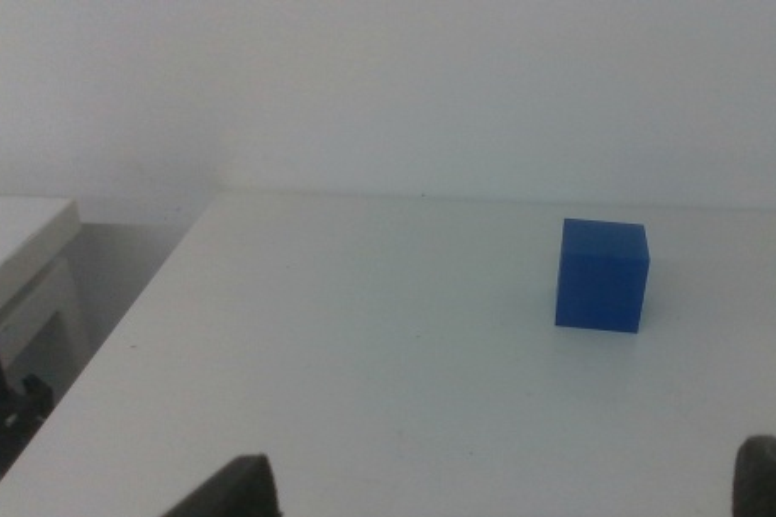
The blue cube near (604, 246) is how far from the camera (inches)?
It's roughly 17.6 inches from the lens.
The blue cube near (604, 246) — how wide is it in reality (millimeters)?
I'd put it at 50 millimeters.
